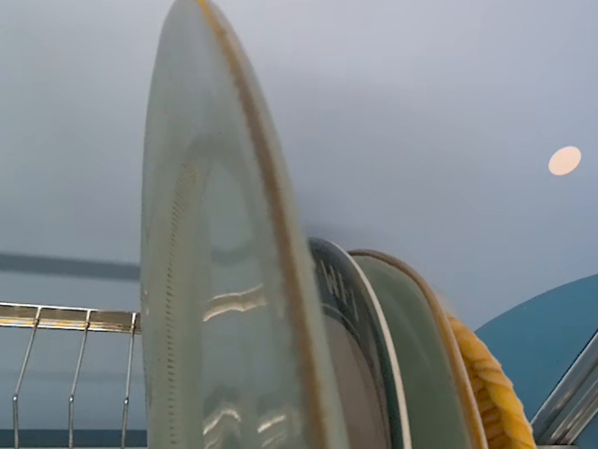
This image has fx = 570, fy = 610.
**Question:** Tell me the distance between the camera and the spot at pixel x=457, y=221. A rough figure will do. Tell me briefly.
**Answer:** I'd estimate 0.46 m.

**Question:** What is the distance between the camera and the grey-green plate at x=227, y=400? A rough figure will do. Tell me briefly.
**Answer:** 0.15 m from the camera.

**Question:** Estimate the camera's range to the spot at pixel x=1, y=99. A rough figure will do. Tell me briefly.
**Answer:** It's roughly 0.34 m from the lens.

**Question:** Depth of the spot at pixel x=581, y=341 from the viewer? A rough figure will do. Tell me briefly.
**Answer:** The spot at pixel x=581, y=341 sits about 0.58 m away.

